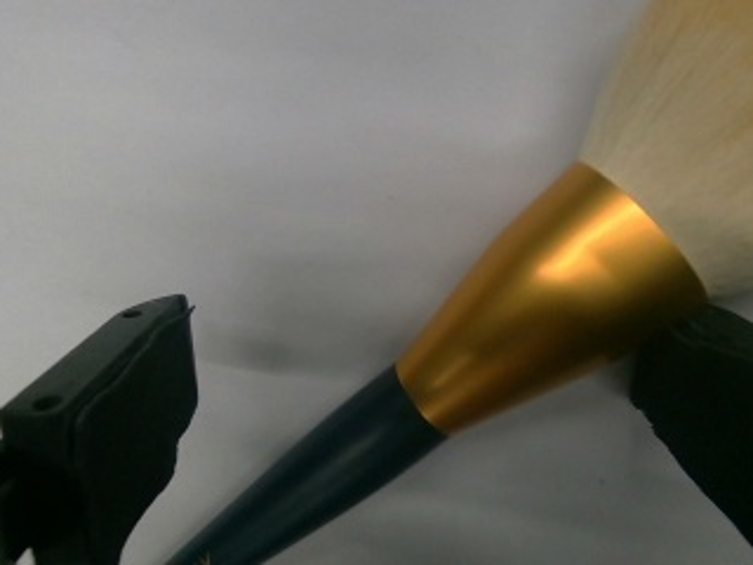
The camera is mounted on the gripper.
Query: Is the claim 'the gold ferrule is not on the left side of the photo' correct?
Result: yes
Query: If the camera wanted to lean toward the gold ferrule, which way would it lean, left or right?
Result: right
